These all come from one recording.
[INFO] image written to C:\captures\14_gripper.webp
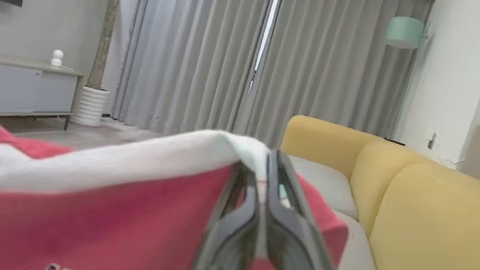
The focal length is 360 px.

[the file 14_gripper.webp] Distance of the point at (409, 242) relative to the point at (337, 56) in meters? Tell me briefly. That's roughly 2.79 meters.
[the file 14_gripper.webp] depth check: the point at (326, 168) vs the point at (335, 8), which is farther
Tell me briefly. The point at (335, 8), I'd say.
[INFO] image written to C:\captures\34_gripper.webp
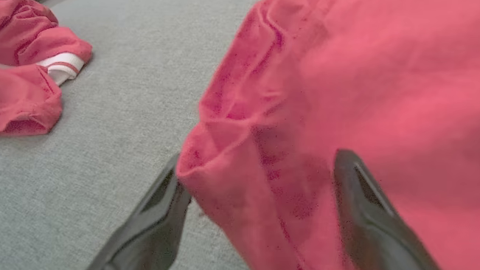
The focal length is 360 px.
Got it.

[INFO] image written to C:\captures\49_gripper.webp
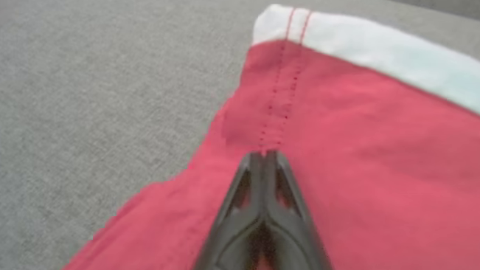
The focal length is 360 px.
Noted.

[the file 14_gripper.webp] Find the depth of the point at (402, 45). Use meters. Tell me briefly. Depth: 2.97 meters.
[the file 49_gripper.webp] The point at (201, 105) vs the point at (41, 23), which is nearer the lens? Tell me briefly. Pretty sure it's the point at (201, 105).
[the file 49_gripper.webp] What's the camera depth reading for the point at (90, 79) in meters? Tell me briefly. Approximately 0.18 meters.
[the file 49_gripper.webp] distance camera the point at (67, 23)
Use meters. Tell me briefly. 0.23 meters from the camera.
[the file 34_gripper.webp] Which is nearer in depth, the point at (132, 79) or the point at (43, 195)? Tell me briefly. The point at (43, 195) is nearer.
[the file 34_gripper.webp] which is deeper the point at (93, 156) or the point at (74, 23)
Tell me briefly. The point at (74, 23) sits farther back.
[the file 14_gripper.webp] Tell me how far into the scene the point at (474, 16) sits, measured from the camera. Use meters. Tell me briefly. Around 2.00 meters.
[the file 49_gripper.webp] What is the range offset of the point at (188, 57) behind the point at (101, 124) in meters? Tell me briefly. The point at (188, 57) sits 0.03 meters further back.
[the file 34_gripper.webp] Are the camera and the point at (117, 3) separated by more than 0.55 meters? No.
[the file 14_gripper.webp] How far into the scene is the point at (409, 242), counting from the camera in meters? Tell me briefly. It's roughly 0.97 meters from the lens.
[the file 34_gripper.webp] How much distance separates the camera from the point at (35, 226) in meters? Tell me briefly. Roughly 0.19 meters.
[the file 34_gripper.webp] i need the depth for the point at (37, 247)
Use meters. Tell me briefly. 0.18 meters, roughly.
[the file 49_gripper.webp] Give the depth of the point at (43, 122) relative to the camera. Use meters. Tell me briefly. Depth: 0.17 meters.
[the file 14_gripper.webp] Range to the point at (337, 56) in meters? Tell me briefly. The point at (337, 56) sits about 3.51 meters away.
